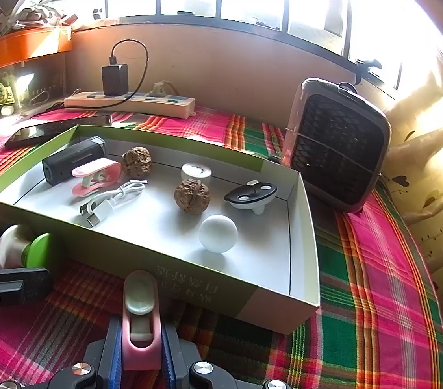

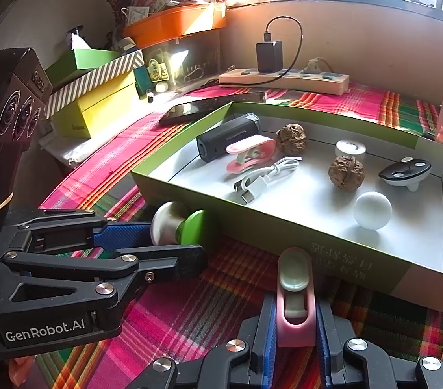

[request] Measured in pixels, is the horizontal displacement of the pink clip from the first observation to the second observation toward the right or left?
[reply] right
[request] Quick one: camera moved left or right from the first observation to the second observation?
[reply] left
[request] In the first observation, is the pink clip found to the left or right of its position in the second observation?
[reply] left
